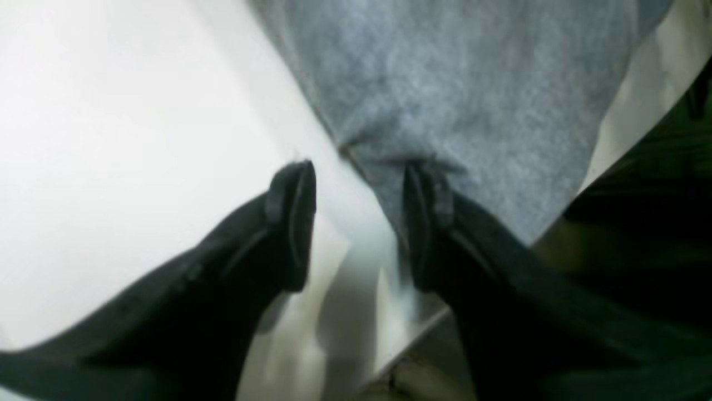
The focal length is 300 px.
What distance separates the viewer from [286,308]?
103 mm

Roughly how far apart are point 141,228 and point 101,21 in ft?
0.19

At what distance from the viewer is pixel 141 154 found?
84mm

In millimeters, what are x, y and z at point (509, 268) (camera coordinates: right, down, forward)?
(31, 13, 63)

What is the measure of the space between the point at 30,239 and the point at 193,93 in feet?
0.18

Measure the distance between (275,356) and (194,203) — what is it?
56 mm

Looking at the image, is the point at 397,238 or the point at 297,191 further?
the point at 397,238

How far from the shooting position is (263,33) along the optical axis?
103 mm

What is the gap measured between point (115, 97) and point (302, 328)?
90mm

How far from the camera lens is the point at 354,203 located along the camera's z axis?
114 mm

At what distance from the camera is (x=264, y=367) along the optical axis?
0.10 m

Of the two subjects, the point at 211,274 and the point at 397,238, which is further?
the point at 397,238

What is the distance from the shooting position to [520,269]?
62 mm

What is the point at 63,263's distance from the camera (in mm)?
77

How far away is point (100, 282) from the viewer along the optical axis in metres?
0.08

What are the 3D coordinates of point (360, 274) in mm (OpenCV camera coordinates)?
(-1, 27, 115)
